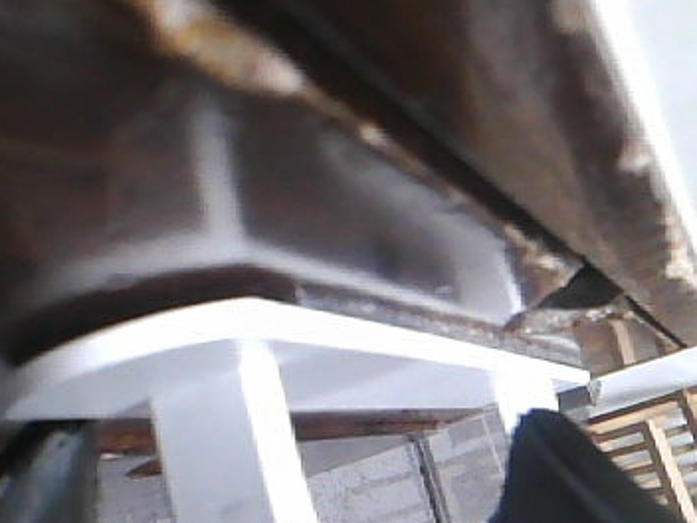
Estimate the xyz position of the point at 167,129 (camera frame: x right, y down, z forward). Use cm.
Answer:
(-1.2, -0.8, 6.2)

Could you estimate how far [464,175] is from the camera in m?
0.088

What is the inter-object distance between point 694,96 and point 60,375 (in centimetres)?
7.0

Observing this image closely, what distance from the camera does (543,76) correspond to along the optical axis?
73 mm

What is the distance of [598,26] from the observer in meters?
0.070

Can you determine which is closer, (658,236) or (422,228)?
(422,228)

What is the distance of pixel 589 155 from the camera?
93 mm

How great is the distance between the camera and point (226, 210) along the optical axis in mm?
77

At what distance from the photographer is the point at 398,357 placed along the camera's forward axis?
0.415 feet

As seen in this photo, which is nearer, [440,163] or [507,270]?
[440,163]

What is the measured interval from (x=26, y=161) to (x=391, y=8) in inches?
0.96

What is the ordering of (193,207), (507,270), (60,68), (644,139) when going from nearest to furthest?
(60,68) → (193,207) → (644,139) → (507,270)

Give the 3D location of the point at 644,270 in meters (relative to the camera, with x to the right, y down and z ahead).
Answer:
(0.046, 0.001, 0.154)

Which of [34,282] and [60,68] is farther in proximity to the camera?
[34,282]

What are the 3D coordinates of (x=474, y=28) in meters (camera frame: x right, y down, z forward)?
(0.008, -0.015, 0.063)

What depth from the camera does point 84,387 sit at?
95 millimetres

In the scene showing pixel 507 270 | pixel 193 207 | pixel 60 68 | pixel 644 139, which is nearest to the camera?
pixel 60 68

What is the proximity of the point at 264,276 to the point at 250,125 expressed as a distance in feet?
0.108

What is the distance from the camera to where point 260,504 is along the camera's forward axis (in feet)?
0.347

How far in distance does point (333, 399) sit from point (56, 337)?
63mm

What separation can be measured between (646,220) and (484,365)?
1.85 inches

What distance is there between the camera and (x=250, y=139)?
6.7 cm

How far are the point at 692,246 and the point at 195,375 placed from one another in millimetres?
90
